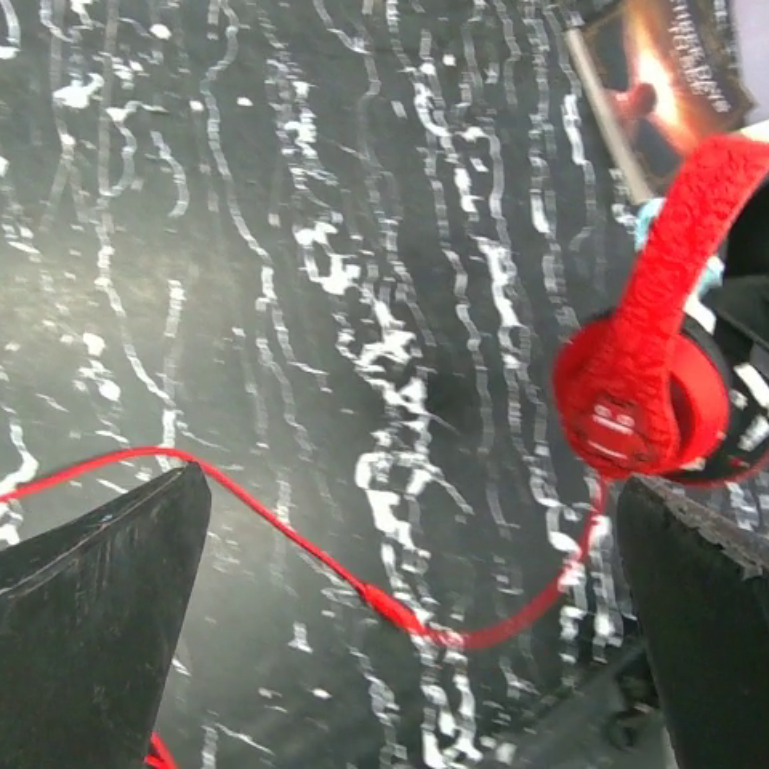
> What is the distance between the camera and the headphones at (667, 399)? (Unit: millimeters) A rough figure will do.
311 mm
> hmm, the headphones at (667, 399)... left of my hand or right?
right
